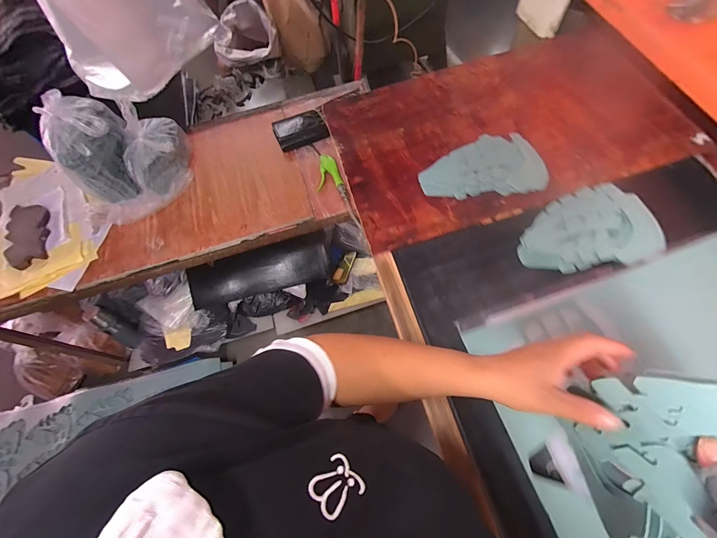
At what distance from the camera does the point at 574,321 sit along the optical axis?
46.5 cm

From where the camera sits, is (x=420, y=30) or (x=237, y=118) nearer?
(x=237, y=118)

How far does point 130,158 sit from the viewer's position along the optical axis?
842mm

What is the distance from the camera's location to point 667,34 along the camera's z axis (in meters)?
0.573

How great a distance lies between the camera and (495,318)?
49.0 cm

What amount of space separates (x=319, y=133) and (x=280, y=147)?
0.412 feet

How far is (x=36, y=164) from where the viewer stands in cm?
101.2

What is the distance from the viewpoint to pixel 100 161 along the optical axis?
84.5 cm

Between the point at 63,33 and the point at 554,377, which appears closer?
the point at 554,377

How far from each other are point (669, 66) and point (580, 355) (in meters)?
0.635

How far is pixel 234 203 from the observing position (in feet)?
3.050

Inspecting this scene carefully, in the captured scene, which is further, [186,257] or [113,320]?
[113,320]

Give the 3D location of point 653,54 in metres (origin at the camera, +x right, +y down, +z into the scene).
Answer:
(0.547, -0.397, 0.597)

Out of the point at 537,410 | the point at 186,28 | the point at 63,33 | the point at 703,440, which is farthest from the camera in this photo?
the point at 186,28

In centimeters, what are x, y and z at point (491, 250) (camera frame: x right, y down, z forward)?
(22.7, -3.1, 55.0)

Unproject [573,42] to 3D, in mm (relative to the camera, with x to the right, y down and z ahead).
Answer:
(484, -510, 727)

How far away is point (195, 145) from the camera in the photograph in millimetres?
1003

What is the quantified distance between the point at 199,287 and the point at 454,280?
1.049 meters

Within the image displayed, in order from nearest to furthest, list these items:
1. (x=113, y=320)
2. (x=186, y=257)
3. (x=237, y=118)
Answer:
1. (x=186, y=257)
2. (x=237, y=118)
3. (x=113, y=320)

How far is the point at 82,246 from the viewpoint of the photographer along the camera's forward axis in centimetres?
88.1

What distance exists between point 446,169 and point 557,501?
534mm

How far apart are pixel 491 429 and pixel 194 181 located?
966 mm

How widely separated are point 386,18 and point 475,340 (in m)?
1.921
